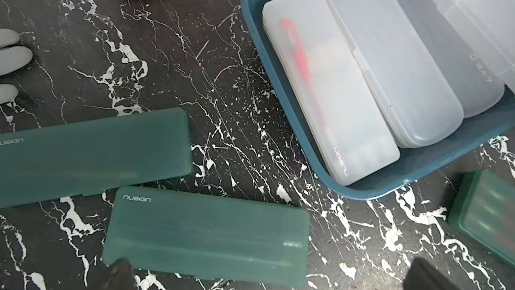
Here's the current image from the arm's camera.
To shove the green case at pixel (x=84, y=158) toward the middle of the image, which side of it do you press on, left or right?

left

Suppose I mirror this picture across its horizontal axis. Would the green case at pixel (x=84, y=158) then appear on the left or right?

left

